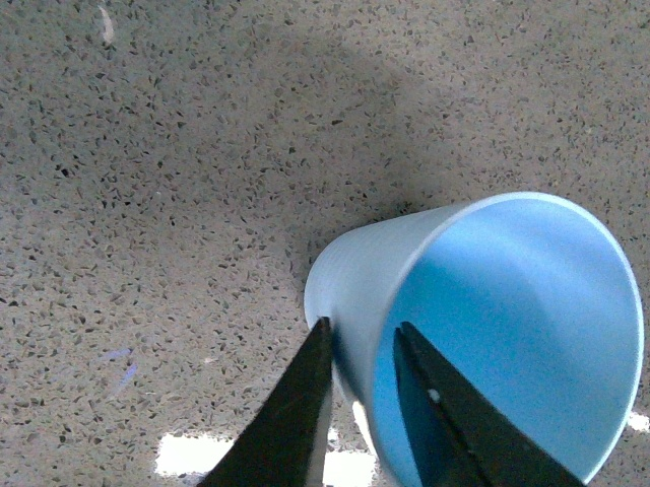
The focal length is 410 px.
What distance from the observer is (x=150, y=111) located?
5.62 inches

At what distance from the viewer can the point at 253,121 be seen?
0.503 feet

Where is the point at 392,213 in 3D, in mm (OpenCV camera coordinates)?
(29, -15, 172)

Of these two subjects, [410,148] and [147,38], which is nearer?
[147,38]

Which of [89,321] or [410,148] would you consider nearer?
[89,321]

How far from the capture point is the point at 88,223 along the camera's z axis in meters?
0.139

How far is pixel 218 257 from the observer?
0.500 ft

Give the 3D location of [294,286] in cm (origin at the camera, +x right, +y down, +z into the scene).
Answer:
(-1.2, 1.5, 16.1)

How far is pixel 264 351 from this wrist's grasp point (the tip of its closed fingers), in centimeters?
6.9

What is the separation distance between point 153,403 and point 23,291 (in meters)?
0.059

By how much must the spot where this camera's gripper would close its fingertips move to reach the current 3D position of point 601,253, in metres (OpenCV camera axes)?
(0.063, -0.020, 0.002)

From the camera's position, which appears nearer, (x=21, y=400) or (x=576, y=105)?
(x=21, y=400)

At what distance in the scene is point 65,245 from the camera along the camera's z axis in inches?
5.40

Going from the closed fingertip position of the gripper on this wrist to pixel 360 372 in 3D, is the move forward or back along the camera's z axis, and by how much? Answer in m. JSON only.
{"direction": "back", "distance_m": 0.020}

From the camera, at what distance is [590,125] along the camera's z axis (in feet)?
0.662

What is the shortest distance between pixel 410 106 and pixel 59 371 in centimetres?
16.8

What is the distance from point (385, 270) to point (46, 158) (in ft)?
0.396

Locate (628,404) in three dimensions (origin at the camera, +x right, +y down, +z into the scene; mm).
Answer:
(77, 39, 102)

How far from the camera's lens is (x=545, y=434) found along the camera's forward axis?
0.357 feet

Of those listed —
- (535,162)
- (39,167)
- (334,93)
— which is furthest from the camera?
(535,162)

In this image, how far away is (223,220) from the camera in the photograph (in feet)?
0.499

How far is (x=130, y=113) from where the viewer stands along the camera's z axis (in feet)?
0.462

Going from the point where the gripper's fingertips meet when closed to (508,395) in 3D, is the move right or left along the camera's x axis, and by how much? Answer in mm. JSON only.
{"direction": "right", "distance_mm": 47}

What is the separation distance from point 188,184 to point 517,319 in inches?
4.85

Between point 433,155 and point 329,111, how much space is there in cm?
5.0

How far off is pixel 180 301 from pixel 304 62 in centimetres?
10.3

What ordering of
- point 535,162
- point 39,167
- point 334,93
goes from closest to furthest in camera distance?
point 39,167
point 334,93
point 535,162
